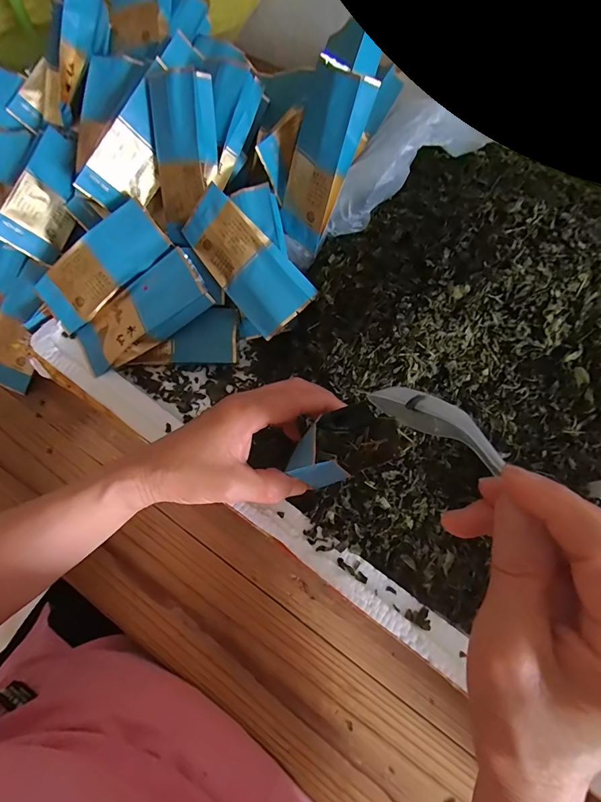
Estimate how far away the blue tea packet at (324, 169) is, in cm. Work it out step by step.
Edge pixels: (350, 71), (298, 243)
Real span ≈ 14.7 cm
Span in the image = sqrt((350 - 298)^2 + (243 - 71)^2) = 180 px
Focal length ≈ 380 px
Distance = focal length * real span / span in the image = 380 * 14.7 / 180 = 31.0 cm
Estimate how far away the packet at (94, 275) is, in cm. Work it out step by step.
Edge pixels: (50, 310), (152, 219)
Real span ≈ 12.3 cm
Span in the image = sqrt((152 - 50)^2 + (310 - 219)^2) = 137 px
Distance = focal length * real span / span in the image = 380 * 12.3 / 137 = 34.1 cm
